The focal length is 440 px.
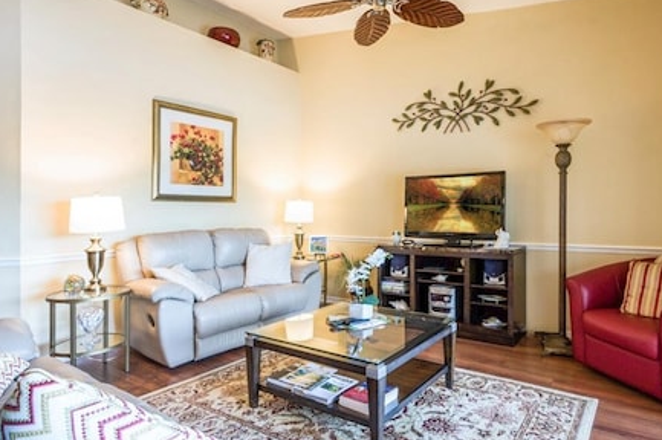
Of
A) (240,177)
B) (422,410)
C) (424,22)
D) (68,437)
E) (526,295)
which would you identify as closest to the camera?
(68,437)

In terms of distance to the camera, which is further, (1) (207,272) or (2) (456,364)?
(1) (207,272)

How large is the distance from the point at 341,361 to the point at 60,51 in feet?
10.1

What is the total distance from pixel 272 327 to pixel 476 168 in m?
2.64

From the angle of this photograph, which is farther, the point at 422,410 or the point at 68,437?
the point at 422,410

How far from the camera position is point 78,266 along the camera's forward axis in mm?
3584

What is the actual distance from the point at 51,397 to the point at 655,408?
2.99 metres

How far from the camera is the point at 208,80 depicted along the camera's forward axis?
4.43 meters

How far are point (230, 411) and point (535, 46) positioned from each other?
12.8ft

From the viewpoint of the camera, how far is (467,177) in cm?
409

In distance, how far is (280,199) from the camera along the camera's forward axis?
5.26 m

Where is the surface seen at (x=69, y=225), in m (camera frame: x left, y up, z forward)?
(1.83, -0.04, 3.25)

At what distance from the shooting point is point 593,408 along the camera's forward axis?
244 centimetres

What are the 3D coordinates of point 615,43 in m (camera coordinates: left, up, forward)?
(-2.45, 1.51, 3.58)

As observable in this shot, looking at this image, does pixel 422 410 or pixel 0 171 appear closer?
pixel 422 410

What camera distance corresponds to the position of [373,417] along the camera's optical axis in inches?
79.8

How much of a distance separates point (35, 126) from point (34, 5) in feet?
2.77

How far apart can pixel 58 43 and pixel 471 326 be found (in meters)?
3.99

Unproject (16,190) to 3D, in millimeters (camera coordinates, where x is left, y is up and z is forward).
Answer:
(2173, 207, 3229)

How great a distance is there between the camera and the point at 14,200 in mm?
3228

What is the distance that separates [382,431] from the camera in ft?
6.85

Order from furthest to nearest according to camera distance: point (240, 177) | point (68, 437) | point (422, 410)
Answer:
point (240, 177) → point (422, 410) → point (68, 437)

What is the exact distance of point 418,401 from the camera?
8.59ft
